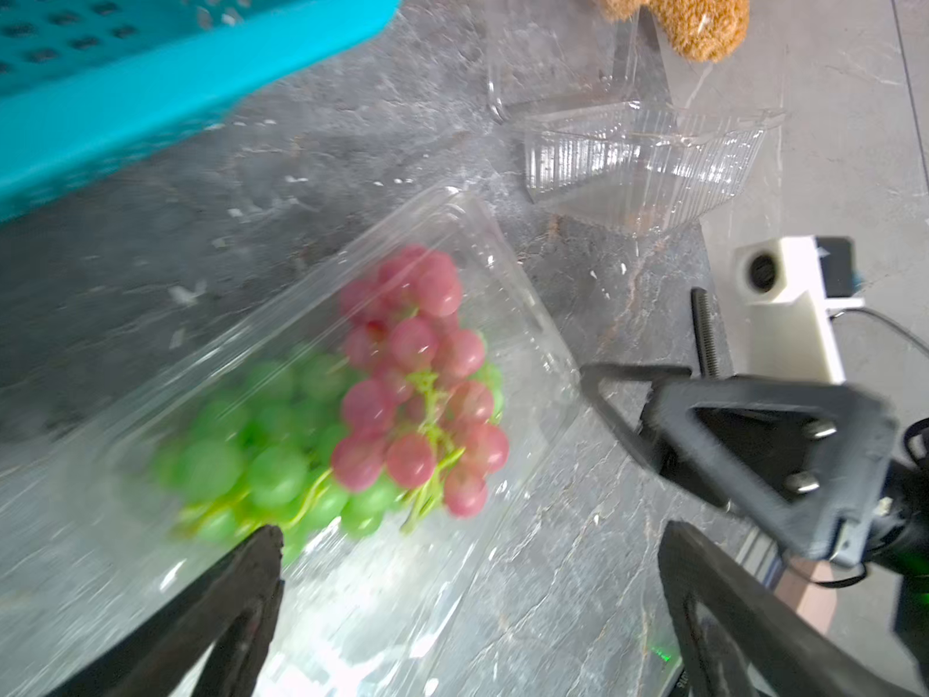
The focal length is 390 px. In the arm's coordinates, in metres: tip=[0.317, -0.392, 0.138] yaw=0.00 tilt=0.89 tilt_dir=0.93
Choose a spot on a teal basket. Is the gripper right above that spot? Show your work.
Teal basket: at (59, 88)
Spot straight below the gripper: (373, 507)
Offset right in the picture ~ -0.087 m
Offset up in the picture ~ 0.088 m
Picture right, in the arm's axes = (cos(yaw), sin(yaw)) = (cos(0.00), sin(0.00)) = (1.000, 0.000)
Picture up, in the arm's axes = (-sin(yaw), cos(yaw)) = (0.000, 1.000)
Move = offset right * picture right + offset up * picture up = -0.087 * (1.000, 0.000) + 0.088 * (0.000, 1.000) = (-0.087, 0.088) m
Target = tip + move = (0.317, -0.392) + (-0.087, 0.088) = (0.230, -0.304) m
Distance to move = sqrt((-0.087)**2 + 0.088**2) = 0.124 m
Lined up (within 0.02 m)? 0.124 >= 0.02, so no
